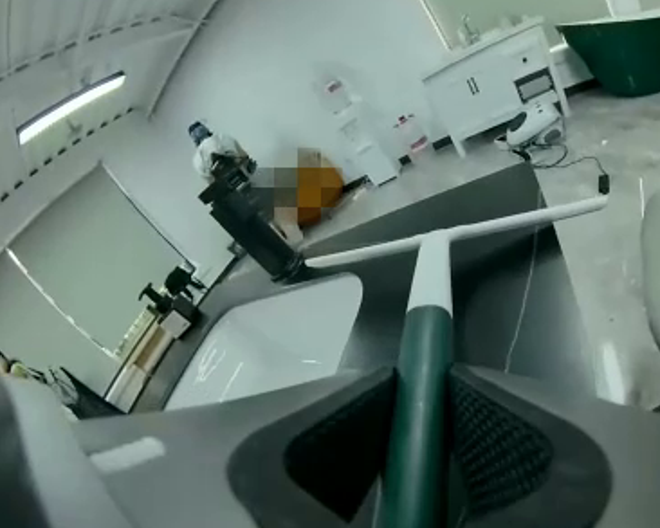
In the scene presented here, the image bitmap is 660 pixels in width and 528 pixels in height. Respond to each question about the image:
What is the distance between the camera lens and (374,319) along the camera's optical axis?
0.25 m

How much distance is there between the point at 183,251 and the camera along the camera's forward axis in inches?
169.20

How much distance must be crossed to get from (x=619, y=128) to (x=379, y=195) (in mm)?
2153

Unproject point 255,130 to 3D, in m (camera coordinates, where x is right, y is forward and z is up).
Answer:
(-1.036, 3.388, 1.672)

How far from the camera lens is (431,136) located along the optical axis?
8.213 ft

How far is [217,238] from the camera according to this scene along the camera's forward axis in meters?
4.60

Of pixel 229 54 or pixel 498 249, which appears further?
pixel 229 54

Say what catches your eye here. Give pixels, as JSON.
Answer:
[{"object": "blade", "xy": [458, 235]}, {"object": "dark green handle", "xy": [417, 420]}]

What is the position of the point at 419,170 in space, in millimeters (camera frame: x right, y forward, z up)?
(847, 2481, 930)

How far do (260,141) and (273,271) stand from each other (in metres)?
3.51

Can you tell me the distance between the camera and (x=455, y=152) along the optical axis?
7.292 ft

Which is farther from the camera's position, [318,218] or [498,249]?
[318,218]

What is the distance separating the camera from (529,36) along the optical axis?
114.9cm

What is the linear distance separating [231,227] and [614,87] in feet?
8.50

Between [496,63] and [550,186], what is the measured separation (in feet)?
3.56

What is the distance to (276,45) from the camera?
249.0cm

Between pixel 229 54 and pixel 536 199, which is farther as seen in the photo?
pixel 229 54

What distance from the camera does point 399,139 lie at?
2.70 metres
